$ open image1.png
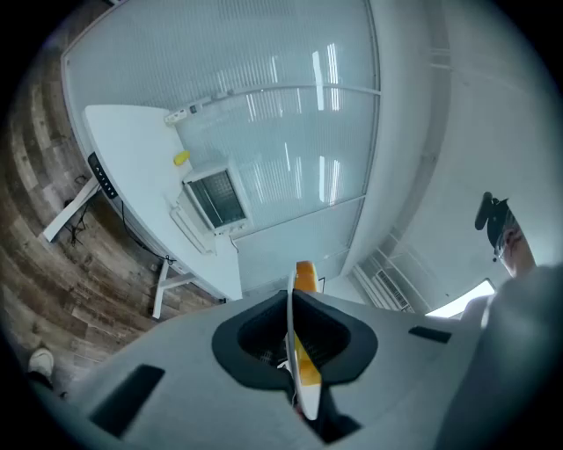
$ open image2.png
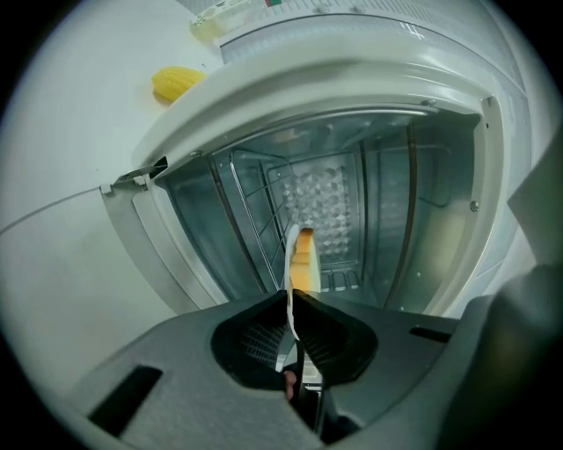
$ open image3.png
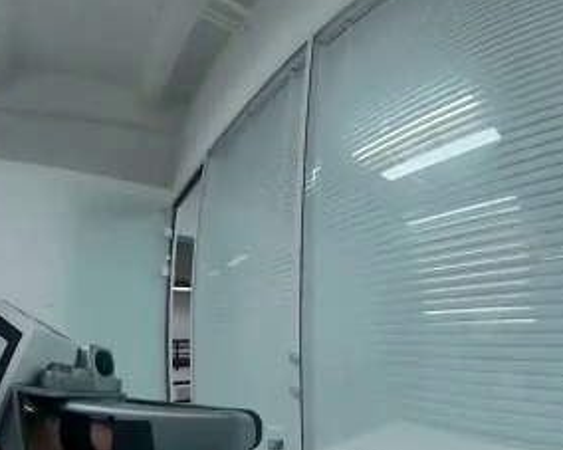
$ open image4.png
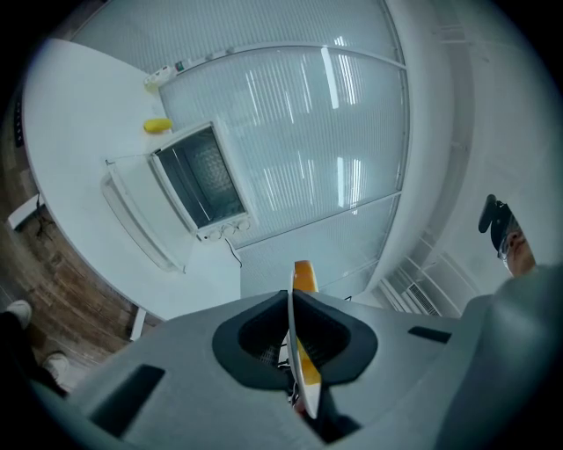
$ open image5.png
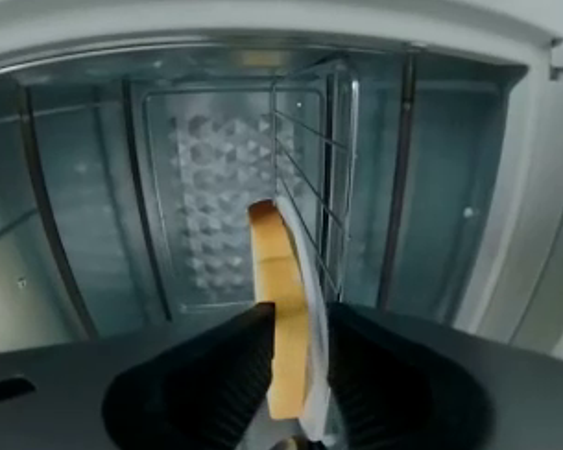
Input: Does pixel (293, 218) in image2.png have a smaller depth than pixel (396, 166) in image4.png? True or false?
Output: true
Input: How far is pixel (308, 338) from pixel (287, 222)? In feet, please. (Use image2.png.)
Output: 0.9
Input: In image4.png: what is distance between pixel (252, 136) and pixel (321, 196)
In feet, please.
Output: 1.8
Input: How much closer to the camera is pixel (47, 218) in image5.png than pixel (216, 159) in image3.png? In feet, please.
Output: 5.8
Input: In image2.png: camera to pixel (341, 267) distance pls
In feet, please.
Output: 1.1
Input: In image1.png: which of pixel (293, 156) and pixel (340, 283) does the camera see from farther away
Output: pixel (340, 283)
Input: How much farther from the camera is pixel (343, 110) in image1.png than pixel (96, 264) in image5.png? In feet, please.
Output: 1.6
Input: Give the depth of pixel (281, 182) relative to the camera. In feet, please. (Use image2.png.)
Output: 1.0
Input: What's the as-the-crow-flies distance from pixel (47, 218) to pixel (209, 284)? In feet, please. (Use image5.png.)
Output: 0.9
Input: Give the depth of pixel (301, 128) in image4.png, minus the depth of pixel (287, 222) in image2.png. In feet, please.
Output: 0.9
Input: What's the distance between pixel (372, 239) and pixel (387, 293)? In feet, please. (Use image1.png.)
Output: 3.9
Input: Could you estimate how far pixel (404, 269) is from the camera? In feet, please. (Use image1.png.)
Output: 6.4
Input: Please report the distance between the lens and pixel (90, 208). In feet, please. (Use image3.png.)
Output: 7.7
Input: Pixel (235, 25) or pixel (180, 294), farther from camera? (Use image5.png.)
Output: pixel (180, 294)
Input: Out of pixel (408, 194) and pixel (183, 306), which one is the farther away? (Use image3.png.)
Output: pixel (183, 306)
